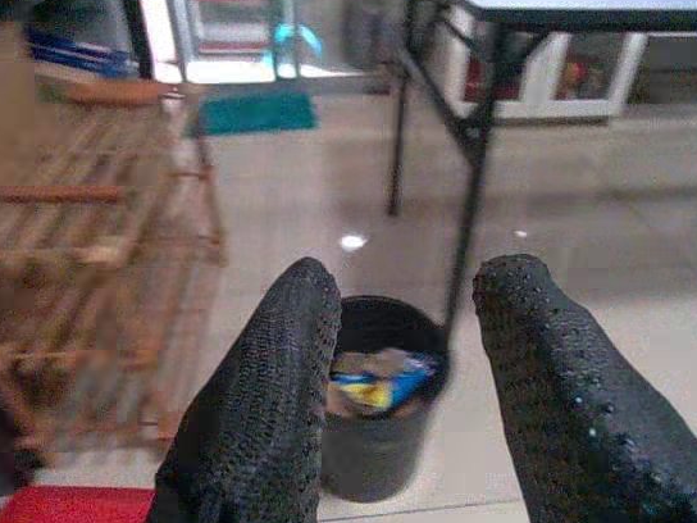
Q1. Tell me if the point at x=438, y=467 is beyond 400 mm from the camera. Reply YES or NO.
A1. YES.

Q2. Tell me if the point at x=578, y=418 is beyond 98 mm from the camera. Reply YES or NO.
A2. NO.

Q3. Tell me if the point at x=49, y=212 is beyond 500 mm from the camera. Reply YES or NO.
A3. YES.

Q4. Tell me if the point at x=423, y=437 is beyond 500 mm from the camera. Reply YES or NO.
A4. YES.

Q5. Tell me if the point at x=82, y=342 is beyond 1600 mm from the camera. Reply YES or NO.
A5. NO.

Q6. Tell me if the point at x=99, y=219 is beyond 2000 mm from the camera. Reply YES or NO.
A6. NO.

